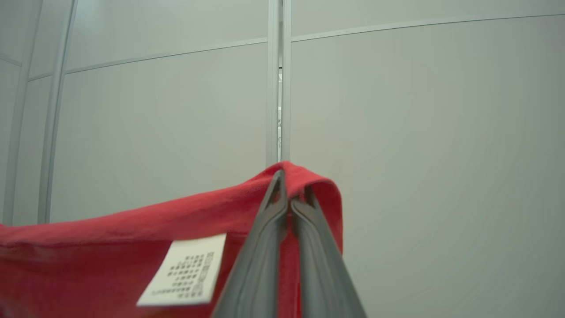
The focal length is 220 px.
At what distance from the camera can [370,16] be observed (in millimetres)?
723

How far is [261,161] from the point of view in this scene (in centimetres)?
72.1

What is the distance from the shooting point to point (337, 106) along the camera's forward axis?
0.702 meters

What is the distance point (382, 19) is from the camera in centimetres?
71.3

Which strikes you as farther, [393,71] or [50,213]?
[50,213]

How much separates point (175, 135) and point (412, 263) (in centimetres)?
86.4

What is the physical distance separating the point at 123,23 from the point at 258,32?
2.068ft

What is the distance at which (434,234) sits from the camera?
584 mm

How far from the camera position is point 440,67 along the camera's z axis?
2.128 feet

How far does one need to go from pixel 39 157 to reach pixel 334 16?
1.342 m

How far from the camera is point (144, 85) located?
856 millimetres

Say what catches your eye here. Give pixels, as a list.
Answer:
- white label (182, 272)

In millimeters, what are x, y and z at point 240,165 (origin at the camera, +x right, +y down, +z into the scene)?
(-142, 25, 734)

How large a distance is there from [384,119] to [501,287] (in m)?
0.531

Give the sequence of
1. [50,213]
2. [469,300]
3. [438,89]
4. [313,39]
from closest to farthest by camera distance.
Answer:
1. [469,300]
2. [438,89]
3. [313,39]
4. [50,213]

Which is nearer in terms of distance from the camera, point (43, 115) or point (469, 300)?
point (469, 300)

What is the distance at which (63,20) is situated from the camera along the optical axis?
37.80 inches

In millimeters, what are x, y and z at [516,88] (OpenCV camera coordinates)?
(668, -200, 592)
